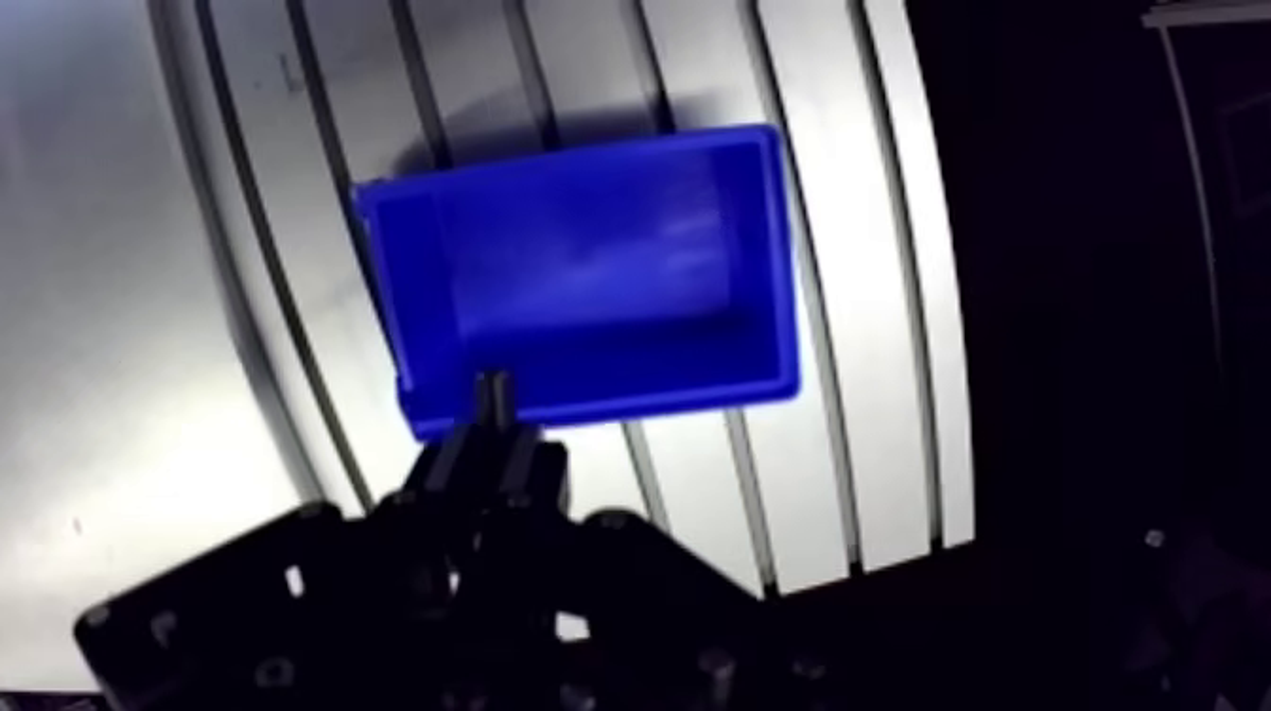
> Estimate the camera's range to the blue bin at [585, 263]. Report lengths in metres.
0.33 metres
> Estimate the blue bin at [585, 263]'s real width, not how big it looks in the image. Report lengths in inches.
4 inches
